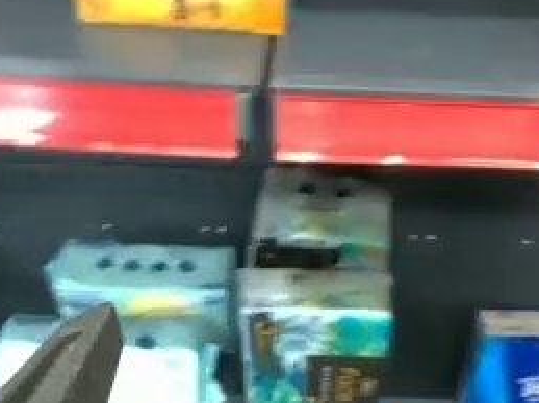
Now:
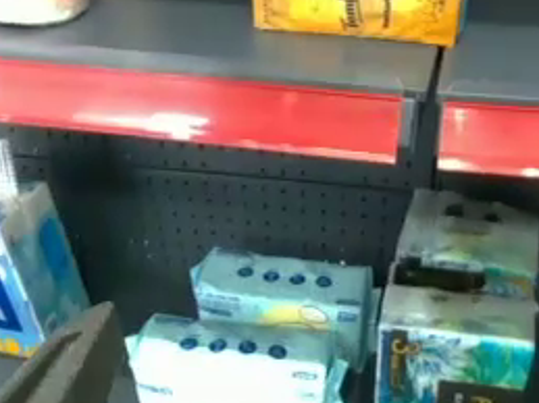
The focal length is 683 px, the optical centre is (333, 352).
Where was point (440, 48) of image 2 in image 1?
[271, 38]
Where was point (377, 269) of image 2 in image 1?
[238, 249]
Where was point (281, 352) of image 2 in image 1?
[150, 342]
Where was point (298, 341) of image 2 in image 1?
[166, 329]
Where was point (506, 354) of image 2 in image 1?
[367, 325]
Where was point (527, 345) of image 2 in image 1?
[386, 315]
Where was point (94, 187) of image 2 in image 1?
out of view
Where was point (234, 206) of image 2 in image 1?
[85, 196]
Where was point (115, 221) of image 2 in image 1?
out of view
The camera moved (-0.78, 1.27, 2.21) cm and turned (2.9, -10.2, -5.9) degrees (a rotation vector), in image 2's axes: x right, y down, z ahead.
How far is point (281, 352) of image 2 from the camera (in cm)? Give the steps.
Match in image 1: (150, 342)
Lens distortion: small
Corrected for the turn = (150, 342) rotated by (-2.9, 10.2, 5.9) degrees = (276, 364)
Disparity in y = 364 - 352 = 12 px
Pixels from centre = 364 - 352 = 12 px
Depth = (focal length * move down - pixels from centre * move ahead) / disparity = (683 * 1.27 - 12 * 2.21) / 12 = (867.41 - 26.52) / 12 = 840.89 / 12 = 70.1 cm
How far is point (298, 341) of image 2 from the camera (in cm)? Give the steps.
Match in image 1: (166, 329)
Lens distortion: small
Corrected for the turn = (166, 329) rotated by (-2.9, 10.2, 5.9) degrees = (292, 353)
Disparity in y = 353 - 341 = 12 px
Pixels from centre = 353 - 352 = 1 px
Depth = (focal length * move down - pixels from centre * move ahead) / disparity = (683 * 1.27 - 1 * 2.21) / 12 = (867.41 - 2.21) / 12 = 865.2 / 12 = 72.1 cm
